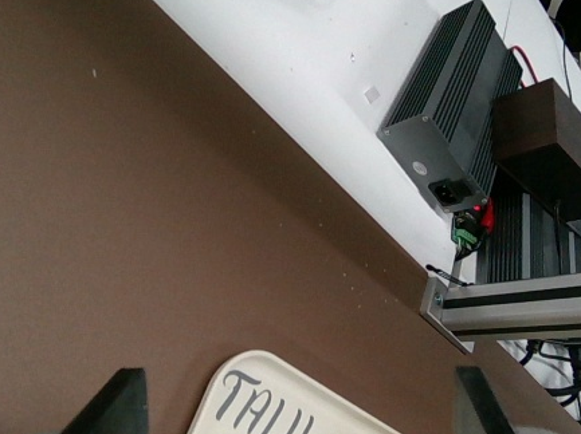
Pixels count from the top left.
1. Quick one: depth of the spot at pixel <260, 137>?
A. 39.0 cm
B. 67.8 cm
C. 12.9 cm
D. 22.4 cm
A
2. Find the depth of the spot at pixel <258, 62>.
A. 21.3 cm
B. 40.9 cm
B
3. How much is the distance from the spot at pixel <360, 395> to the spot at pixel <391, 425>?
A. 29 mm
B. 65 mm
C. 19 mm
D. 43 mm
D
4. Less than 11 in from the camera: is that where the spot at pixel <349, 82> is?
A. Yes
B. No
B
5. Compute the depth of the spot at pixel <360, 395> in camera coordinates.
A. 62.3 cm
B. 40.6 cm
B
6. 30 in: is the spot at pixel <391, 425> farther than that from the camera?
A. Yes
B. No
B
